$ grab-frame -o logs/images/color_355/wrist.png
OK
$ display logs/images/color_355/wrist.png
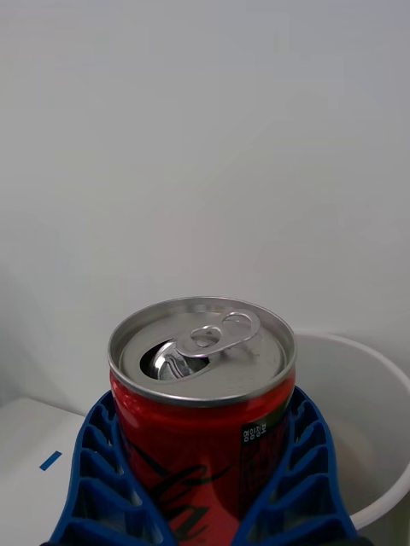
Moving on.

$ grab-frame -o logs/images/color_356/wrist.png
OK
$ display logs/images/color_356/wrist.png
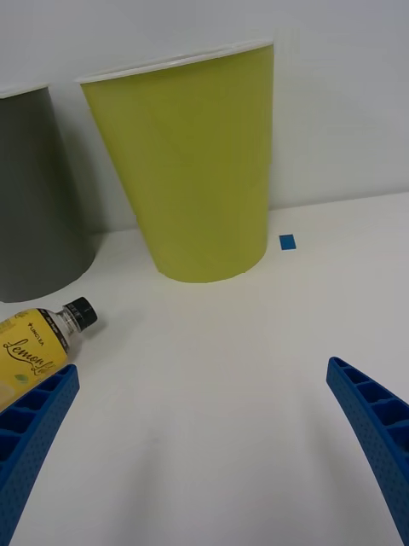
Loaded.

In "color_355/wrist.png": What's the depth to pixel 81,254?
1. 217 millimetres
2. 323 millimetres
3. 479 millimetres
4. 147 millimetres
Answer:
3
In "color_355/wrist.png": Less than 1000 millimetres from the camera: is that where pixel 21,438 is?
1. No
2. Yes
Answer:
2
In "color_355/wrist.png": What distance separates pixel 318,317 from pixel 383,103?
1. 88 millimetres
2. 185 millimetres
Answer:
2
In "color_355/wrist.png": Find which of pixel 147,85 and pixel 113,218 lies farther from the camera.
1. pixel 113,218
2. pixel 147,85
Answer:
1
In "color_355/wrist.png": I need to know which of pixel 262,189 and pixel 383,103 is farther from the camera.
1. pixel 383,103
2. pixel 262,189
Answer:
2
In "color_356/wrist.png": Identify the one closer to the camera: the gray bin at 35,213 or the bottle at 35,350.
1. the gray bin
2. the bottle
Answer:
2
